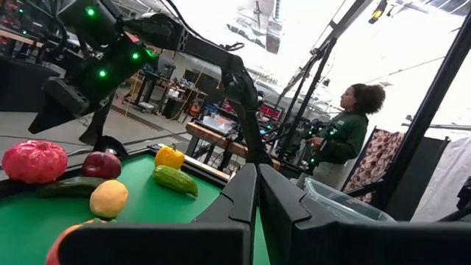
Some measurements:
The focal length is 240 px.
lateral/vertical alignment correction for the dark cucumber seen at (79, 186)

To point right at the dark cucumber seen at (79, 186), I need to shift 289 millimetres left and 173 millimetres down.

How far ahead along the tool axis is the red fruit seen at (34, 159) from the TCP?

Ignoring sideways offset, the red fruit seen at (34, 159) is ahead of the fingertips along the gripper's axis by 250 millimetres.

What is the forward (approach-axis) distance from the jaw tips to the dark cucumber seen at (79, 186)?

Counting only the direction the gripper points, the dark cucumber seen at (79, 186) is ahead of the jaw tips by 262 millimetres.

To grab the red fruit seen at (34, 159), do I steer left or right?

The red fruit seen at (34, 159) lies to the gripper's left.

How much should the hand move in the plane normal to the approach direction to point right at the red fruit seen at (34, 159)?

In the end effector's frame, pointing the fingers straight at the red fruit seen at (34, 159) calls for a shift of 341 millimetres left and 114 millimetres down.

